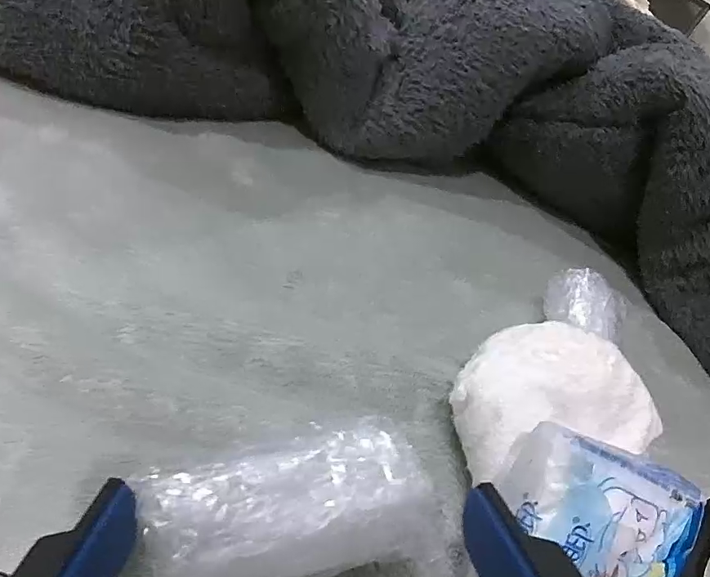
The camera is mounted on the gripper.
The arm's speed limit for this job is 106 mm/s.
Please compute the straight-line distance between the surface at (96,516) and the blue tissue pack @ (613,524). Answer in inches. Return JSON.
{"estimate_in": 4.9}
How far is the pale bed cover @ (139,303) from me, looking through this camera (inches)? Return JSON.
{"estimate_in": 6.2}
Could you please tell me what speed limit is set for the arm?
106 mm/s
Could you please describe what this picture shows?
A gripper is over a pale grey-green fabric surface with crumpled clear plastic, a white wad and a blue and white printed pack on it, and a dark grey fluffy blanket lies behind them.
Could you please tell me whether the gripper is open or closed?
It is open.
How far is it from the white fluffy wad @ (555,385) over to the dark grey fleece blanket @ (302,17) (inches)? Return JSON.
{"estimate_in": 8.2}
